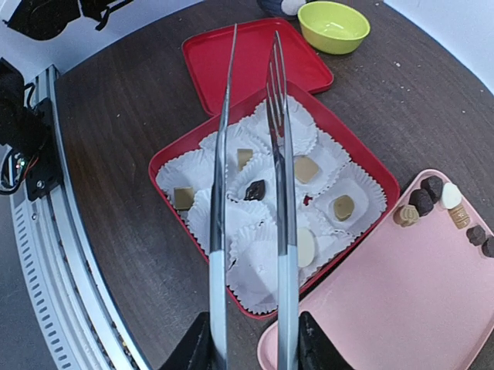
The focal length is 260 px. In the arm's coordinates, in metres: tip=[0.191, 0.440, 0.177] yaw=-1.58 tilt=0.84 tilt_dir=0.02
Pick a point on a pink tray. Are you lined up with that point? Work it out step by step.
Pink tray: pixel (407, 304)
Where the gripper would land, going straight down: (260, 306)
Gap right in the picture ≈ 0.159 m
Gap up in the picture ≈ -0.015 m
Picture right, in the arm's axes = (cos(yaw), sin(yaw)) = (cos(-1.58), sin(-1.58)) = (-0.009, -1.000)
Picture up, in the arm's axes = (-sin(yaw), cos(yaw)) = (1.000, -0.009)
Move = gap right × picture right + gap up × picture up = 0.159 × (-0.009, -1.000) + (-0.015) × (1.000, -0.009) = (-0.016, -0.159) m
Target = tip + move = (0.191, 0.440) + (-0.016, -0.159) = (0.175, 0.281) m
Length of the move = √((-0.016)² + (-0.159)²) = 0.160 m
Lined up (within 0.02 m)? 0.160 ≥ 0.02, so no
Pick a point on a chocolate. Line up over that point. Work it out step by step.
Chocolate: pixel (421, 200)
Where the gripper would land, going straight down: (260, 306)
Gap right in the picture ≈ 0.185 m
Gap up in the picture ≈ 0.098 m
Picture right, in the arm's axes = (cos(yaw), sin(yaw)) = (cos(-1.58), sin(-1.58)) = (-0.009, -1.000)
Picture up, in the arm's axes = (-sin(yaw), cos(yaw)) = (1.000, -0.009)
Move = gap right × picture right + gap up × picture up = 0.185 × (-0.009, -1.000) + 0.098 × (1.000, -0.009) = (0.096, -0.186) m
Target = tip + move = (0.191, 0.440) + (0.096, -0.186) = (0.287, 0.254) m
Length of the move = √(0.096² + (-0.186)²) = 0.209 m
Lined up to begin with (within 0.02 m)? 0.209 ≥ 0.02, so no
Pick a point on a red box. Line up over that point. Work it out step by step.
Red box: pixel (328, 122)
Where the gripper would land, going straight down: (260, 306)
Gap right in the picture ≈ 0.078 m
Gap up in the picture ≈ 0.183 m
Picture right, in the arm's axes = (cos(yaw), sin(yaw)) = (cos(-1.58), sin(-1.58)) = (-0.009, -1.000)
Picture up, in the arm's axes = (-sin(yaw), cos(yaw)) = (1.000, -0.009)
Move = gap right × picture right + gap up × picture up = 0.078 × (-0.009, -1.000) + 0.183 × (1.000, -0.009) = (0.182, -0.080) m
Target = tip + move = (0.191, 0.440) + (0.182, -0.080) = (0.373, 0.360) m
Length of the move = √(0.182² + (-0.080)²) = 0.199 m
Lined up to begin with (within 0.02 m)? 0.199 ≥ 0.02, so no
